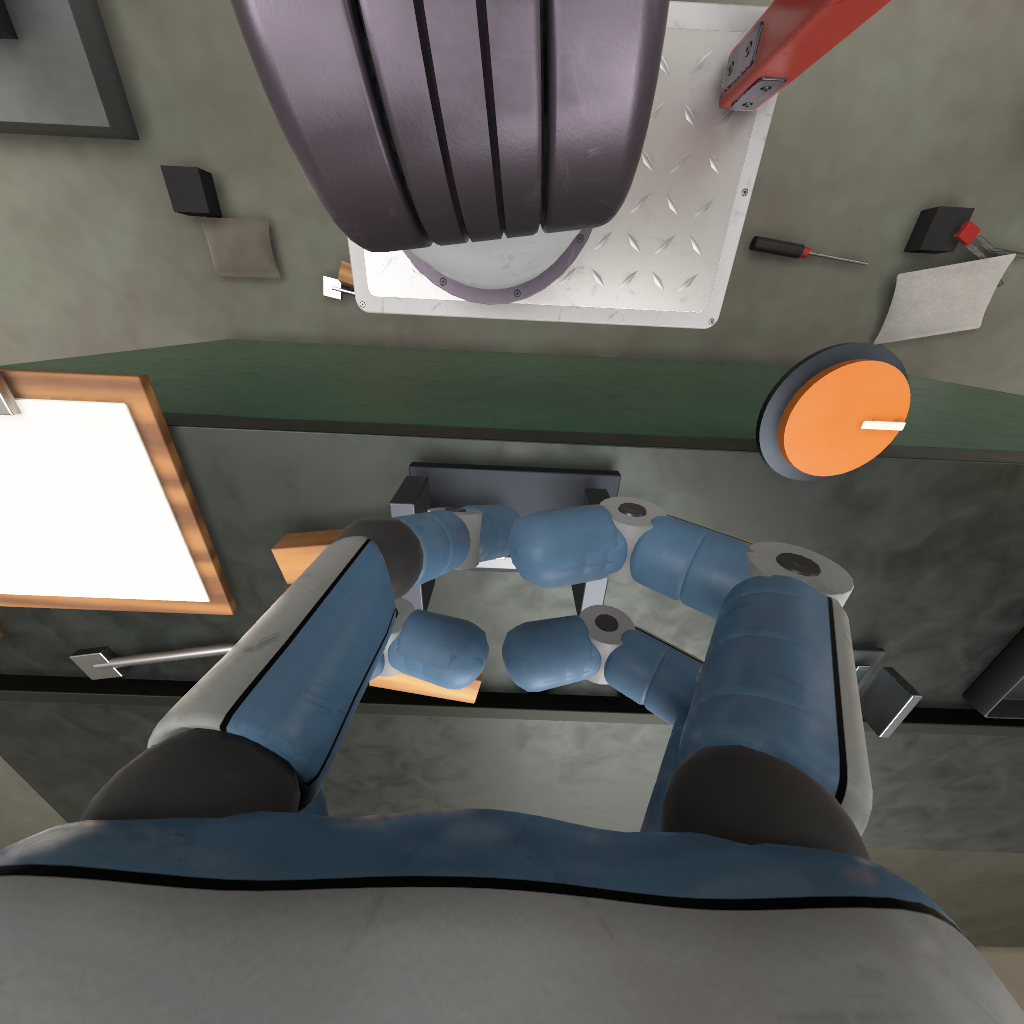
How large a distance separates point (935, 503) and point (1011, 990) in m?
6.210

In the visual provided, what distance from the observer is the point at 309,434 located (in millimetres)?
400

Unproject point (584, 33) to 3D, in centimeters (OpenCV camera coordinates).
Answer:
(2.0, -13.3, 10.7)

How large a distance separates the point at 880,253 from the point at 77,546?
1.770 metres

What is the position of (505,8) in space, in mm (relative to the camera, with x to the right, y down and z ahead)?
(-2, -136, 104)

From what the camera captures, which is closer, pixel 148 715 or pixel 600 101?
pixel 600 101

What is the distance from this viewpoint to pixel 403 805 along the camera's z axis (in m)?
0.751

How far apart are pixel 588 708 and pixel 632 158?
606 mm

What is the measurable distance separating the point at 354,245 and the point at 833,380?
447 millimetres

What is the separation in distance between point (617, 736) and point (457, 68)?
2.473 ft

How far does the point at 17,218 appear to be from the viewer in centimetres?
101.5

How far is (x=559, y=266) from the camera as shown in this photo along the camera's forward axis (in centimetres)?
31.7

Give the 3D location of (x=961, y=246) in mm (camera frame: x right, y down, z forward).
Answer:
(1199, -708, 1025)

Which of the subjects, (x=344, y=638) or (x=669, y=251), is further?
(x=669, y=251)

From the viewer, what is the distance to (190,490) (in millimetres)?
428

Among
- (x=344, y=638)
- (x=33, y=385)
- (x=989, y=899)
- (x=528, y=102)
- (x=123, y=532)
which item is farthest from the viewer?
(x=989, y=899)

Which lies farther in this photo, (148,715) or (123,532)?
(148,715)

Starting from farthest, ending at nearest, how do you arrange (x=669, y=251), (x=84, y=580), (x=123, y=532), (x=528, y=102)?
(x=84, y=580) → (x=123, y=532) → (x=669, y=251) → (x=528, y=102)

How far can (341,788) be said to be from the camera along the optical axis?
72.4 cm

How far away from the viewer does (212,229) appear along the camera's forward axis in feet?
3.296

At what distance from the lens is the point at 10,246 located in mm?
1045

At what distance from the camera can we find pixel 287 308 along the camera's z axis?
1109mm

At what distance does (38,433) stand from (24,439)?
19 mm
